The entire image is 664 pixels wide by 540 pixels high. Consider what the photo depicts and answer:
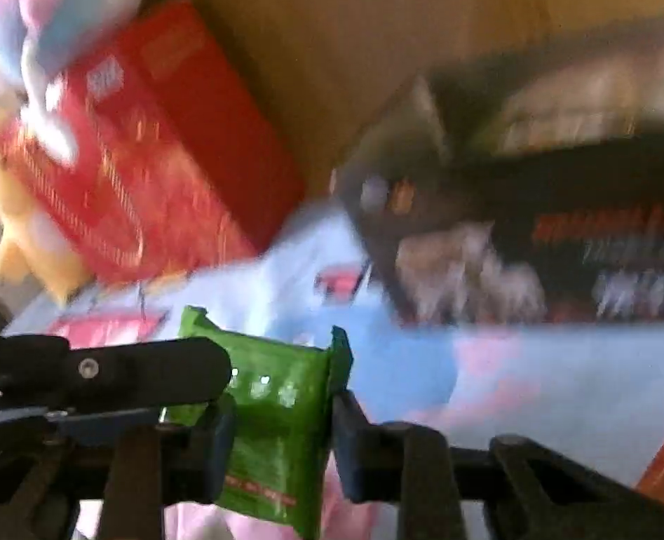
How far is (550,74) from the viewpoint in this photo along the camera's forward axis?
0.845ft

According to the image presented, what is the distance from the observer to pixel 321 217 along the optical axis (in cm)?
40.1

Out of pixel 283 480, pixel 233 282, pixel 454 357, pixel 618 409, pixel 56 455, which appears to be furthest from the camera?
pixel 233 282

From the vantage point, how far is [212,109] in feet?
1.232

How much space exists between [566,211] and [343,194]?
0.325 feet

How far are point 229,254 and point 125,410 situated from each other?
0.785ft

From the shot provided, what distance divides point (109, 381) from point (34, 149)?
12.48 inches

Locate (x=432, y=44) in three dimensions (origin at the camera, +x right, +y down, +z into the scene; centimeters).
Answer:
(7.5, -16.1, 34.5)

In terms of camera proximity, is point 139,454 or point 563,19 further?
point 563,19

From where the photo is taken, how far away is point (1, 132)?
16.63 inches

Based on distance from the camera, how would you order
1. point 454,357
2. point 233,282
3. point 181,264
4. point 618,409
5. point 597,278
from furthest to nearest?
point 181,264 > point 233,282 > point 454,357 > point 597,278 > point 618,409

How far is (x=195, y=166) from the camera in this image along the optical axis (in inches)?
14.18

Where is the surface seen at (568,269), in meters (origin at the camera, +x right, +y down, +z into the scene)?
(0.096, -0.001, 0.195)

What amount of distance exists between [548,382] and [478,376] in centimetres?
3.1

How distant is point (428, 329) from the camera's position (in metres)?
0.243

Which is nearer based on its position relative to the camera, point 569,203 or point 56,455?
point 56,455

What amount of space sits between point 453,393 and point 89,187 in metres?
0.341

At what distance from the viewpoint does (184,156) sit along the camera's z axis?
356 millimetres

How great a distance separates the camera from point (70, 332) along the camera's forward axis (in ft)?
1.497

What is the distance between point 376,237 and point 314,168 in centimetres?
23.2

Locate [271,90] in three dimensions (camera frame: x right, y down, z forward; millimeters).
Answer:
(-49, -153, 423)

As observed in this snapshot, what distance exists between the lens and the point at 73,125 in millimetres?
335

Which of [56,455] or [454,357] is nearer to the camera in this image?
[56,455]
